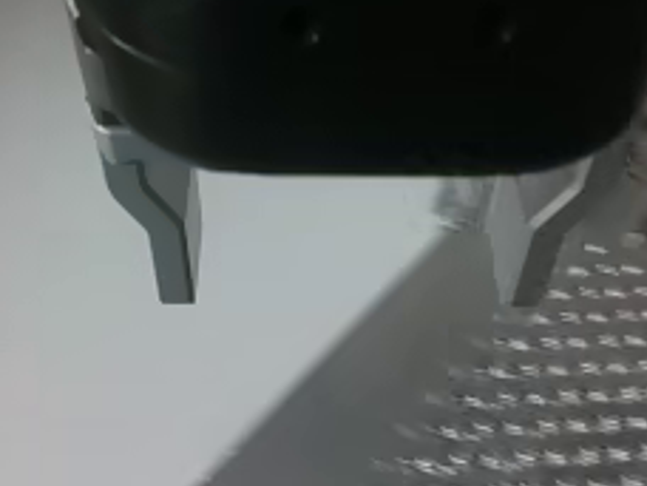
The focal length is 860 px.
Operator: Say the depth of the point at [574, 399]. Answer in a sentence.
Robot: The distance from the camera to the point at [574, 399] is 38.5 centimetres.
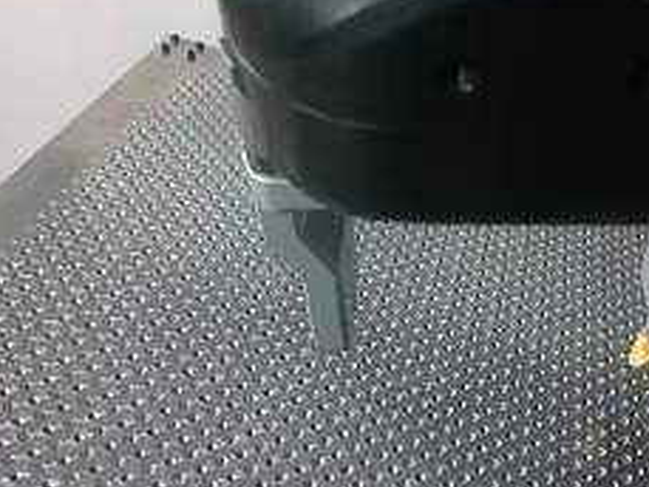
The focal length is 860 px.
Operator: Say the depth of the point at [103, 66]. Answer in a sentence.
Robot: The distance from the camera to the point at [103, 66] is 177.2 centimetres.
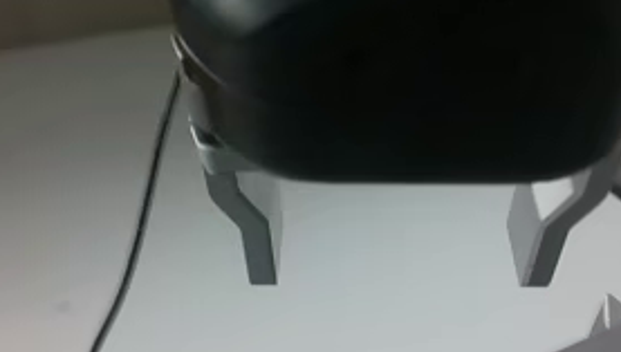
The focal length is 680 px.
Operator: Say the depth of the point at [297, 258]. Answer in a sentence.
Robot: The distance from the camera to the point at [297, 258] is 48.9 centimetres.
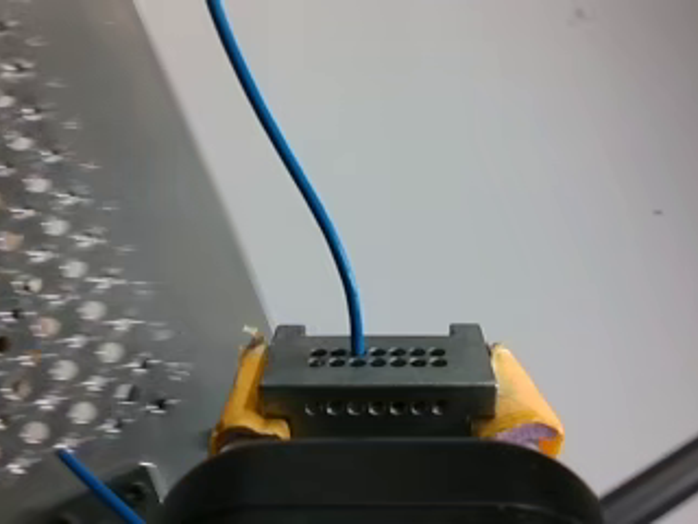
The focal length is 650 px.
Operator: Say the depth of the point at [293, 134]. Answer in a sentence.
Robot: The distance from the camera to the point at [293, 134] is 33.9 centimetres.
